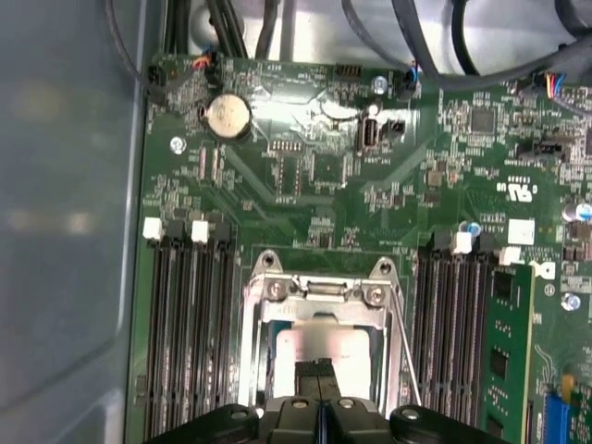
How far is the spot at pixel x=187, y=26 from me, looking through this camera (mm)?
Roughly 191 mm.

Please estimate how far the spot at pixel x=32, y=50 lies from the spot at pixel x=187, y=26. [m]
Straight line: 0.107 m.

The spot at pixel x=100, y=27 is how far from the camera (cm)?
Approximately 13.4 cm.

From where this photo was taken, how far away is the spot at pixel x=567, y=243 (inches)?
Roughly 7.0 in.

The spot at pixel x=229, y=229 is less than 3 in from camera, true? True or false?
false

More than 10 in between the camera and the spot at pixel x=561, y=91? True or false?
false

